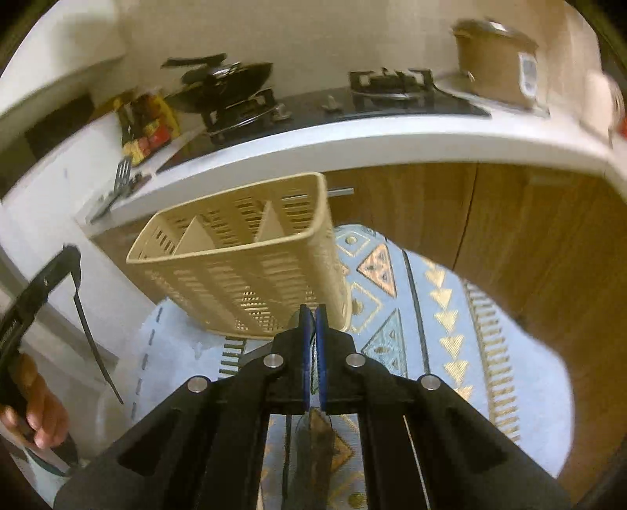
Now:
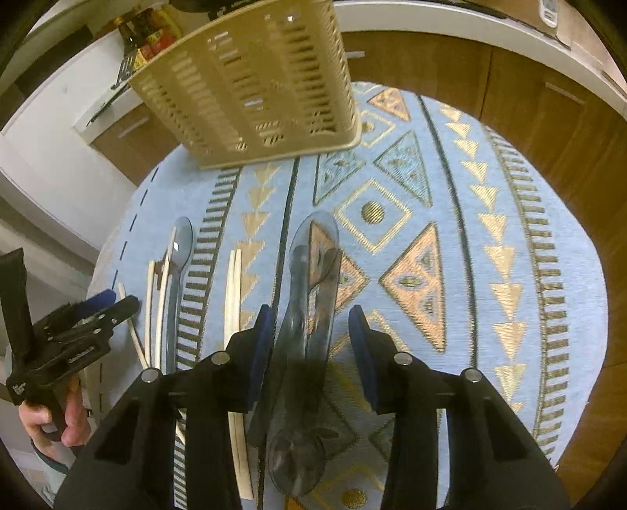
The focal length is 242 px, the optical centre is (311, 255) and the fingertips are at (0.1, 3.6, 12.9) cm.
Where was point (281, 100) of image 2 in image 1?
[278, 310]
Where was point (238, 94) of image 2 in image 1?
[238, 300]
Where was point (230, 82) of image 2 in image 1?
[230, 293]
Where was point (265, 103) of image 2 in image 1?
[263, 308]
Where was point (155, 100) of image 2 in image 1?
[159, 282]
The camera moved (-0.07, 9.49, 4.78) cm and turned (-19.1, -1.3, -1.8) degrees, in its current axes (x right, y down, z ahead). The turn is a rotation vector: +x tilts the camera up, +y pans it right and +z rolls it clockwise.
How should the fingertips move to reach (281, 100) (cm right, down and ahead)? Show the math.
In image 1: (278, 310)
Lens distortion: too large to triangulate
Estimated depth ≈ 15.6 cm
Right of the camera ≈ -2.3 cm
Down from the camera ≈ -11.8 cm
Offset = (right, down, depth) - fingertips = (-2.3, -11.8, 15.6) - (0.1, 3.6, 12.9) = (-2.4, -15.4, 2.7) cm
Would the fingertips close on that exact spot? no
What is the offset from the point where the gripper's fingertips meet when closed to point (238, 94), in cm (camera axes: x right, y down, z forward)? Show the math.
In image 1: (238, 300)
Lens distortion: too large to triangulate
Estimated depth ≈ 15.0 cm
Right of the camera ≈ -5.7 cm
Down from the camera ≈ -12.4 cm
Offset = (right, down, depth) - fingertips = (-5.7, -12.4, 15.0) - (0.1, 3.6, 12.9) = (-5.8, -16.0, 2.1) cm
Would the fingertips close on that exact spot? no
